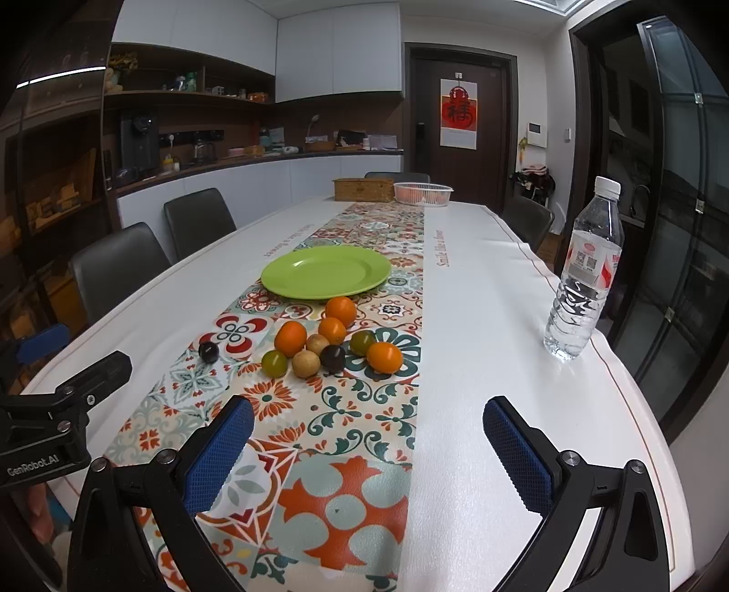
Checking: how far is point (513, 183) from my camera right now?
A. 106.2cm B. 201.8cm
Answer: B
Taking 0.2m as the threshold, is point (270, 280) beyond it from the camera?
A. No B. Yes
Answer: B
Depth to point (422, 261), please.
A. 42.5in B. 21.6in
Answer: B
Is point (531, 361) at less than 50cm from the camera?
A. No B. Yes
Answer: B
